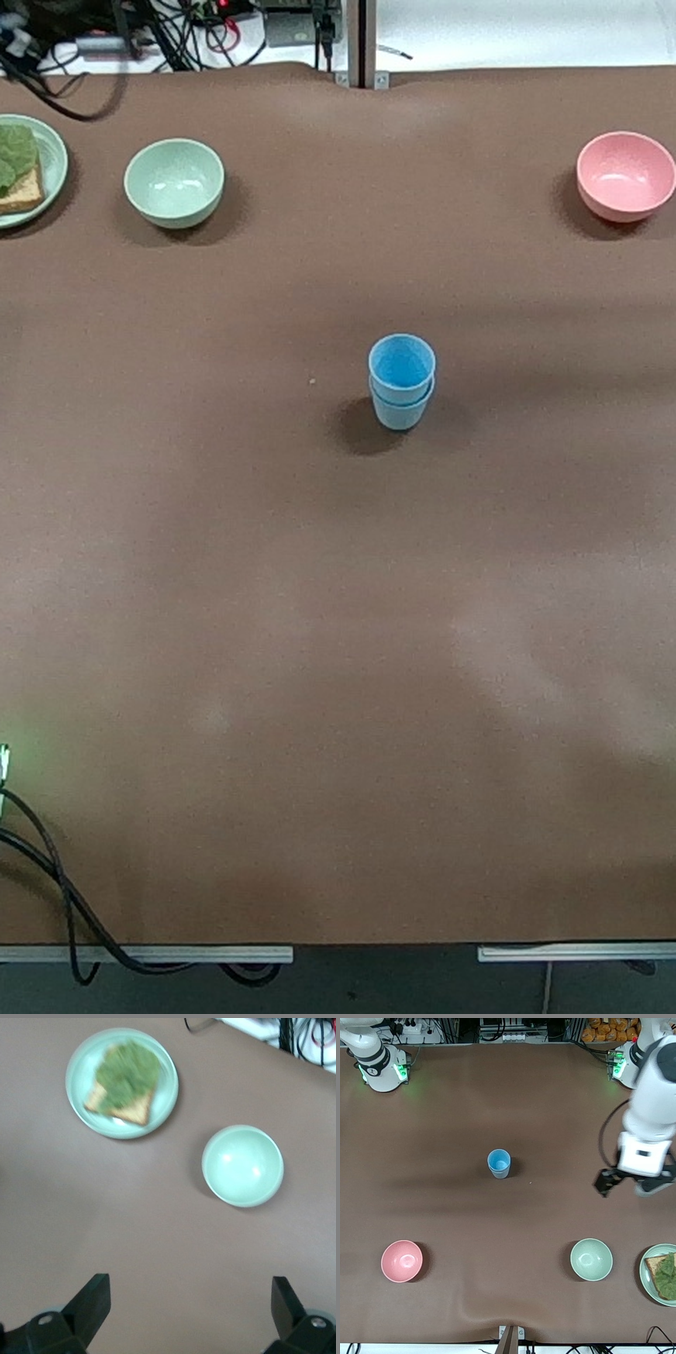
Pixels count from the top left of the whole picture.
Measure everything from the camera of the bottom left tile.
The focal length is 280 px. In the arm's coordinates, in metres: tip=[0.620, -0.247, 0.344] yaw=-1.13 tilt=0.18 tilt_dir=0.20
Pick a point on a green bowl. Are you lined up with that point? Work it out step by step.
Green bowl: at (243, 1166)
Where the gripper would land: (195, 1237)
Error right in the picture ≈ 0.091 m
Error up in the picture ≈ 0.129 m
Picture right, in the arm's axes = (cos(yaw), sin(yaw)) = (cos(-1.13), sin(-1.13)) = (0.427, -0.904)
Picture up, in the arm's axes = (-sin(yaw), cos(yaw)) = (0.904, 0.427)
Move = error right × picture right + error up × picture up = 0.091 × (0.427, -0.904) + 0.129 × (0.904, 0.427) = (0.155, -0.027) m
Target = tip + move = (0.620, -0.247) + (0.155, -0.027) = (0.775, -0.274) m
Length of the move = √(0.155² + (-0.027)²) = 0.157 m
Lined up (within 0.02 m)? 0.157 ≥ 0.02, so no
